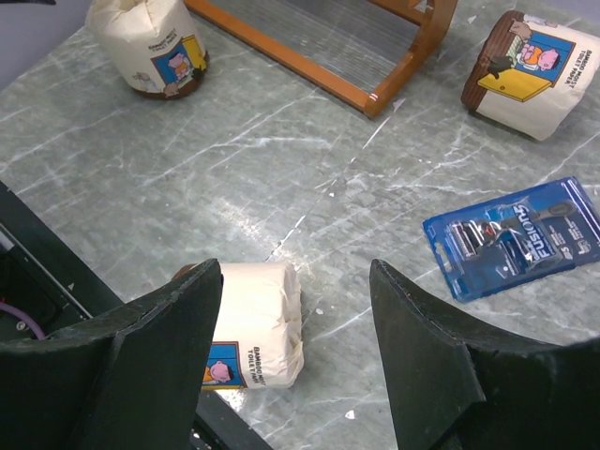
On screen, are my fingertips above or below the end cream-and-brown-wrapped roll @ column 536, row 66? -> below
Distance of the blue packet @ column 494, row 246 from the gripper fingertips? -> 33.7 centimeters
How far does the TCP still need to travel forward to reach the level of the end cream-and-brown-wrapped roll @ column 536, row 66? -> 29.7 centimeters
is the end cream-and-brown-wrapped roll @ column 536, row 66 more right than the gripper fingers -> yep
